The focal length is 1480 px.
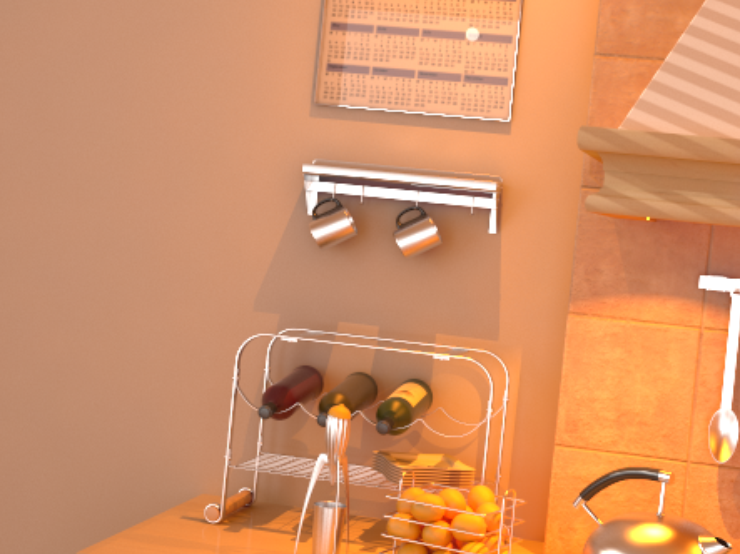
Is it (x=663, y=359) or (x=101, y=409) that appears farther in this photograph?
(x=101, y=409)

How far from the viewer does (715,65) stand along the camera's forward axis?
2.34 m

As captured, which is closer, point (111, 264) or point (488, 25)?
point (488, 25)

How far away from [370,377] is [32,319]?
776 millimetres

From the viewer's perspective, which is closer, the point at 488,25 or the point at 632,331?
the point at 632,331

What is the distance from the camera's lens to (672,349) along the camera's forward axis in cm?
279

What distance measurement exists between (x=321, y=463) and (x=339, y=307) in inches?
20.4

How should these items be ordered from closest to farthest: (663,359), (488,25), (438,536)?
(438,536), (663,359), (488,25)

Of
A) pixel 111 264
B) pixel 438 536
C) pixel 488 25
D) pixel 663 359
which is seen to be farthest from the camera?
pixel 111 264

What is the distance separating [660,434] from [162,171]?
1191 mm

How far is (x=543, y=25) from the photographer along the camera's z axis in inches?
118

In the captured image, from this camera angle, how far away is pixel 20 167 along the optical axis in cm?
327

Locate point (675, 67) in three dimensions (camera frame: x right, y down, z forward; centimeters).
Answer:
(49, -34, 235)

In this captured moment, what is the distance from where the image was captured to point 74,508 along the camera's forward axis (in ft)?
10.7

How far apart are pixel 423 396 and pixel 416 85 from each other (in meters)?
0.64

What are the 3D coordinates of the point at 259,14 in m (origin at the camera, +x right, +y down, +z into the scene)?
(-0.23, -0.56, 3.13)

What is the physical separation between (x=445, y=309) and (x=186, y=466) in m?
0.66

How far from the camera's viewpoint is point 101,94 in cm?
322

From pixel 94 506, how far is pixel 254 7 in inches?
44.3

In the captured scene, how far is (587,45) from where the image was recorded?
2966mm

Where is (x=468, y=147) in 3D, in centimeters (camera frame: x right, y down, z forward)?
(20, -27, 303)

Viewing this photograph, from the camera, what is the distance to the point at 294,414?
3.13 m

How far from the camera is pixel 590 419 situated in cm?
283
